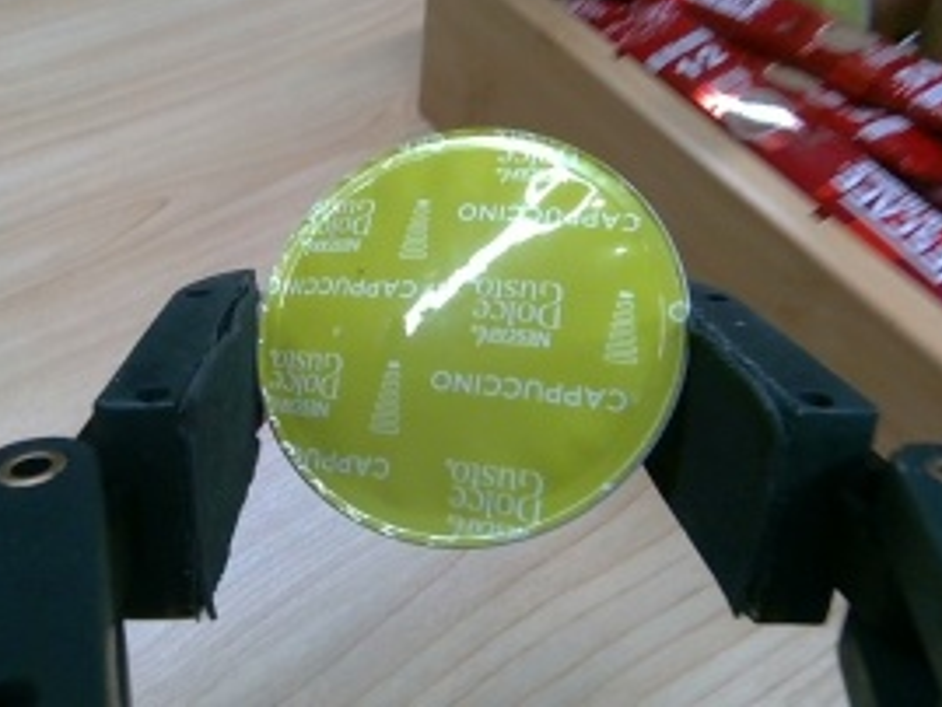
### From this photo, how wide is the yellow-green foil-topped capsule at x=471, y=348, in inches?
Roughly 2 in.

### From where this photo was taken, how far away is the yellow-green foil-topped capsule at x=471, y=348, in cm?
Its depth is about 8 cm.

